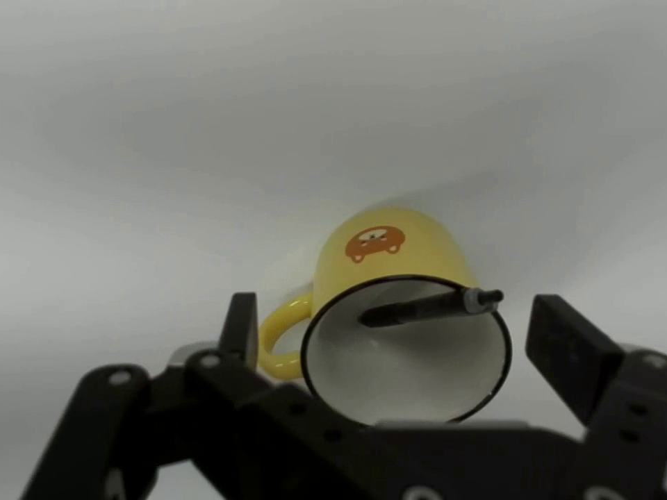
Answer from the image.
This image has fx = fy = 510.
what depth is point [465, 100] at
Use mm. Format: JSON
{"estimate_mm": 264}
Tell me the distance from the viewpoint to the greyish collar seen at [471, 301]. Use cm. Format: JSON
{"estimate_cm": 20.3}
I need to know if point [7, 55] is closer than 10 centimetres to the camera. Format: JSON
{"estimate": false}
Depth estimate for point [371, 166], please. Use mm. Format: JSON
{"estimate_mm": 280}
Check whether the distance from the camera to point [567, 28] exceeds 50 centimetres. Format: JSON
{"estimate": false}
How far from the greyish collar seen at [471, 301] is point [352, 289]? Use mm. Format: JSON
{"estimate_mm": 51}
